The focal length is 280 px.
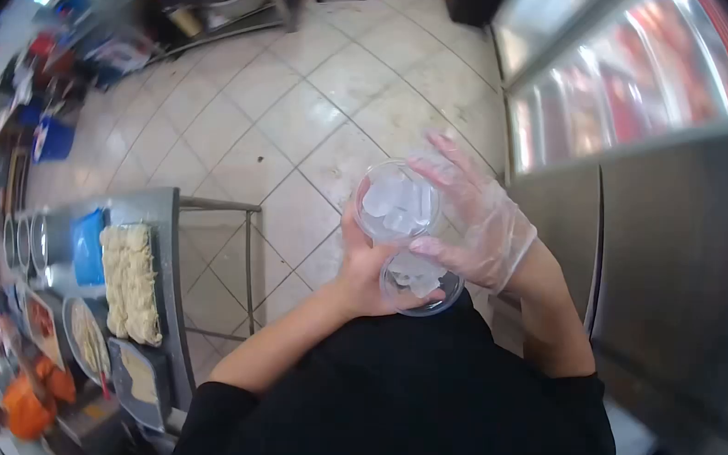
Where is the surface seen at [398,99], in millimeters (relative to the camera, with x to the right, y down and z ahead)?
(196, -735, 1496)

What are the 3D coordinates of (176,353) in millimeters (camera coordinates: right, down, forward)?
(-621, 398, 710)

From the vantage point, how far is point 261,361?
0.337m

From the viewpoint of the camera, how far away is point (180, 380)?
0.702 m

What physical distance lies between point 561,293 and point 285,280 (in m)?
1.505

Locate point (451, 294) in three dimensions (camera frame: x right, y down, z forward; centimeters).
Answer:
(9.7, 7.3, 29.7)

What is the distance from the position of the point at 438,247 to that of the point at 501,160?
56.79 inches

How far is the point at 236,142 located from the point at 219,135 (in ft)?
0.456

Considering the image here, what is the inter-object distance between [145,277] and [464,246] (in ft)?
2.845

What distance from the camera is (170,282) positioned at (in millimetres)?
722

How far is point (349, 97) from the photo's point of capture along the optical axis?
1508 millimetres

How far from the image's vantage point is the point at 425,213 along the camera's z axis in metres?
0.287

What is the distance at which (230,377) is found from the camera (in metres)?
0.325

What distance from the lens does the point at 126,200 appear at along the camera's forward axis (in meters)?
1.646

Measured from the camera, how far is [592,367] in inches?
10.11

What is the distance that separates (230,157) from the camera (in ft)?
5.137
